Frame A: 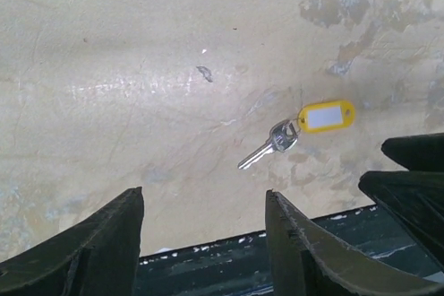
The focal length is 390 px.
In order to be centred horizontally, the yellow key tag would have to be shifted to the left.
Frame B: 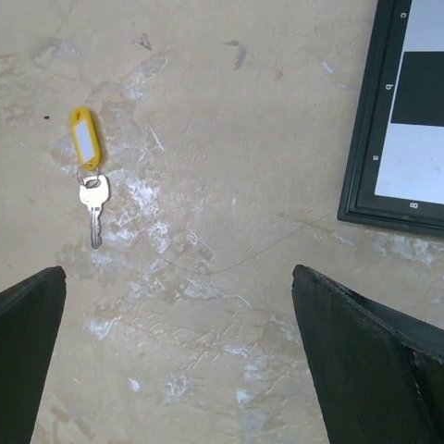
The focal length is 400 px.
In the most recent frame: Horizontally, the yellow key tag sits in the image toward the left.
